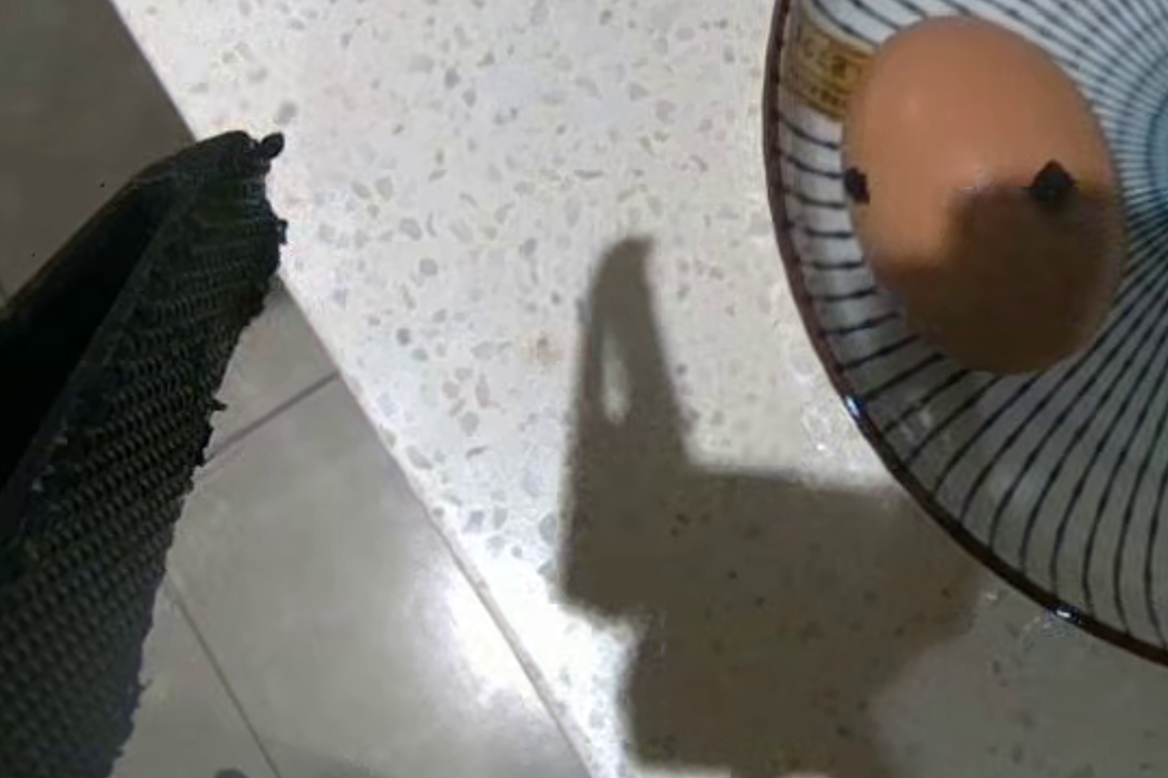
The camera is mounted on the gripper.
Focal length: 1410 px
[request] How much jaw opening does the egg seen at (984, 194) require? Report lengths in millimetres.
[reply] 39 mm
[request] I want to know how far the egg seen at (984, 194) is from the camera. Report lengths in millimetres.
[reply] 207 mm
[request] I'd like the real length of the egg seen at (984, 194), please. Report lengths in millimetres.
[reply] 56 mm
